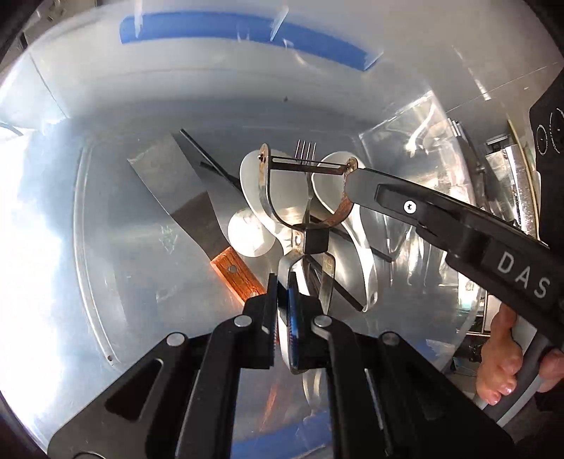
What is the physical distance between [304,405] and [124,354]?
21.2cm

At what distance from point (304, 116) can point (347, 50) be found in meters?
0.112

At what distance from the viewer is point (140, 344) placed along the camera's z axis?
0.472 ft

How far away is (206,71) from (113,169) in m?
0.125

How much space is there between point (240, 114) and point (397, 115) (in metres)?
0.205

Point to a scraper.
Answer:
(183, 198)

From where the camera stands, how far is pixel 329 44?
0.131 m

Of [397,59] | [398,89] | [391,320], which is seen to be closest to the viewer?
[397,59]

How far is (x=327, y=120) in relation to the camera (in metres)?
0.255

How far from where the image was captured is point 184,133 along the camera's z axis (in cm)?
18.9

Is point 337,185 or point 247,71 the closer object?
point 247,71

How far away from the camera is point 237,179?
0.667 feet

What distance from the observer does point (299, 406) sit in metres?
0.200

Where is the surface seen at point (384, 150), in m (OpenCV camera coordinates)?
(0.151, -0.114, 0.279)

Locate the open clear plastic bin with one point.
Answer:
(87,218)

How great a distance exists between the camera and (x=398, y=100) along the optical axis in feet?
0.689

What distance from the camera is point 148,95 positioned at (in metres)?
0.150

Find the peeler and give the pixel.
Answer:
(300, 208)

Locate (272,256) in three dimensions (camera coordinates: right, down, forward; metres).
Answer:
(-0.008, 0.027, 0.205)

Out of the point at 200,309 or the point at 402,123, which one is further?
the point at 402,123
